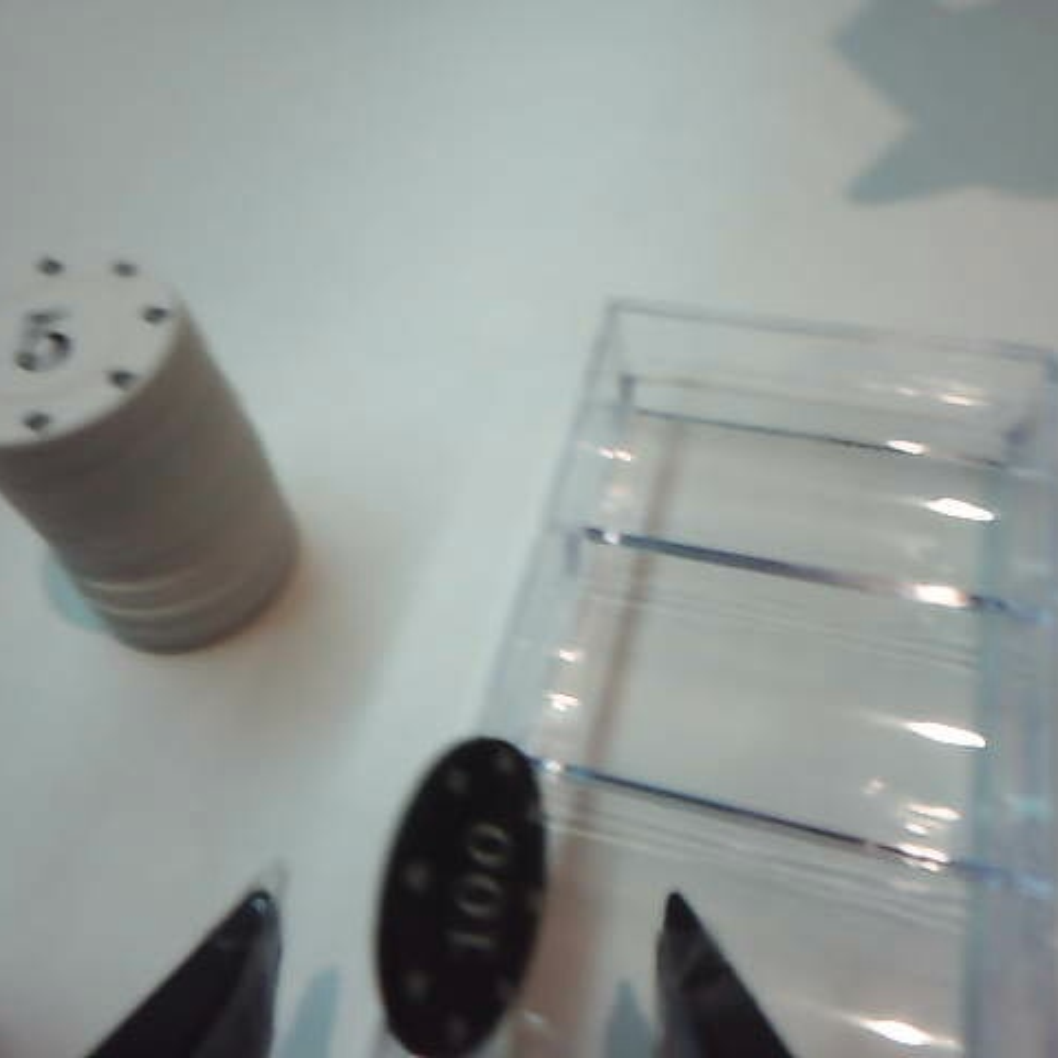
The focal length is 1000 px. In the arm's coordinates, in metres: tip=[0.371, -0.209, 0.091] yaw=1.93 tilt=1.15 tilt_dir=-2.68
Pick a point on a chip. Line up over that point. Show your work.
Chip: at (461, 891)
Spot straight below the gripper: (568, 1034)
Offset right in the picture ≈ -0.008 m
Offset up in the picture ≈ 0.010 m
Picture right, in the arm's axes = (cos(yaw), sin(yaw)) = (cos(1.93), sin(1.93)) = (-0.352, 0.936)
Picture up, in the arm's axes = (-sin(yaw), cos(yaw)) = (-0.936, -0.352)
Move = offset right * picture right + offset up * picture up = -0.008 * (-0.352, 0.936) + 0.010 * (-0.936, -0.352) = (-0.007, -0.011) m
Target = tip + move = (0.371, -0.209) + (-0.007, -0.011) = (0.364, -0.220) m
Distance to move = sqrt((-0.007)^2 + (-0.011)^2) = 0.013 m
Lined up before moving (within 0.02 m)? 0.013 < 0.02, so yes
